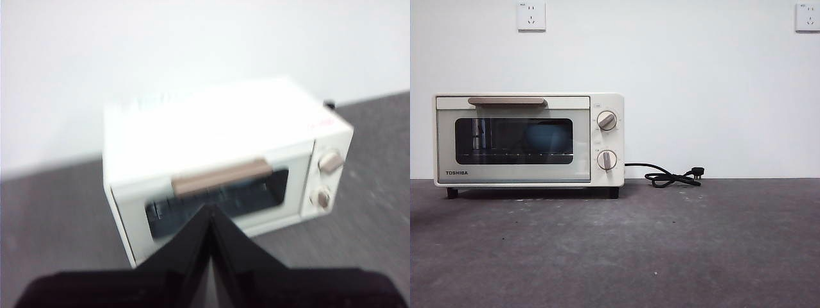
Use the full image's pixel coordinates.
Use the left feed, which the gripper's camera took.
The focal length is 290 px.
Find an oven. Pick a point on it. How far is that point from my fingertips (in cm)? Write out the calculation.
Where the fingertips would meet: pixel (212, 224), depth ≈ 12.3 cm
Oven: pixel (224, 164), depth ≈ 39.3 cm
Forward = object depth - fingertip depth = 39.3 - 12.3 = 27.0 cm
Right of the fingertips ≈ 1.9 cm
Down from the fingertips ≈ -1.7 cm
Distance = sqrt(forward^2 + right^2 + down^2) = sqrt(27.0^2 + 1.9^2 + (-1.7)^2) = 27.1 cm
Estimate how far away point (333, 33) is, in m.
0.767
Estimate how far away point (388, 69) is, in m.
0.905
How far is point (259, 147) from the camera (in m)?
0.404
